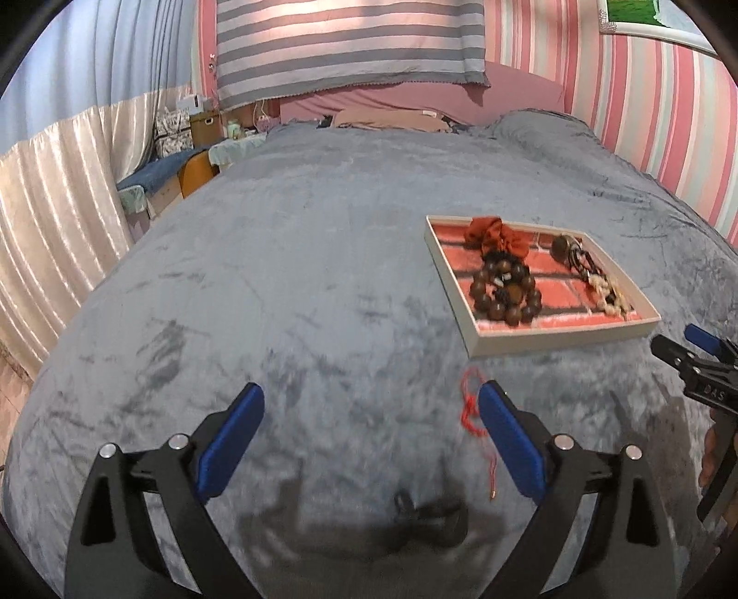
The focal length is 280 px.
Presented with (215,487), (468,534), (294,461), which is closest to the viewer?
(215,487)

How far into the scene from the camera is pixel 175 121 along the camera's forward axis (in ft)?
4.044

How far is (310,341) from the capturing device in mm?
269

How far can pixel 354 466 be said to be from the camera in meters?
0.183

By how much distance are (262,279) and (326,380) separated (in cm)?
17.2

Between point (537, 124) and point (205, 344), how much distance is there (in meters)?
1.806

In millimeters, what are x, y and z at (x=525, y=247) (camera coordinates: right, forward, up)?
(224, 361, 79)

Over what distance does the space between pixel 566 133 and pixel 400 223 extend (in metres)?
1.515

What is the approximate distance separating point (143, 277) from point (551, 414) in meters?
0.558

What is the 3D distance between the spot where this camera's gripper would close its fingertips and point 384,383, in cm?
11.2

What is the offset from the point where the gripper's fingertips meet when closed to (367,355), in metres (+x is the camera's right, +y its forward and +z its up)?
(-0.002, 0.128, -0.014)

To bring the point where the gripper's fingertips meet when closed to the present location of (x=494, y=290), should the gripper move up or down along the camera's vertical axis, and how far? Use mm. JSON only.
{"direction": "up", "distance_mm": 49}

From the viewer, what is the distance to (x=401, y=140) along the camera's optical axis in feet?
3.400

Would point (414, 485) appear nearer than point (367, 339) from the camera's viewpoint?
Yes

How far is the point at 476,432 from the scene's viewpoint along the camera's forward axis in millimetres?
199

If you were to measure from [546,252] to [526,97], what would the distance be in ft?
5.904

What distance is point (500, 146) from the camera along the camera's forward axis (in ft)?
3.821

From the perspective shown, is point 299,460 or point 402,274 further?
point 402,274

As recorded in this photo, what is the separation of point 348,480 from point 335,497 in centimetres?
1.6

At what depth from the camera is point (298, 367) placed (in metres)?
0.246

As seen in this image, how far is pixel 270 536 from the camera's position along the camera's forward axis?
136 millimetres

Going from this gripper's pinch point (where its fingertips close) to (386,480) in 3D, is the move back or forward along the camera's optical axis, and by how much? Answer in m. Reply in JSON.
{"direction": "forward", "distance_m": 0.044}

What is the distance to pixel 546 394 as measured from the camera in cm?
21.9

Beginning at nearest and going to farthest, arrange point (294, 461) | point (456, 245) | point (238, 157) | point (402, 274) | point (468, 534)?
point (468, 534)
point (294, 461)
point (402, 274)
point (456, 245)
point (238, 157)

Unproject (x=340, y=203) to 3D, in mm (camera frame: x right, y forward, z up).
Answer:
(-57, 522, 190)

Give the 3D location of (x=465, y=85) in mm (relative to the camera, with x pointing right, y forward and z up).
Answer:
(615, 1365, 1403)

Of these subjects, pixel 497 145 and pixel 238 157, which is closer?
pixel 497 145
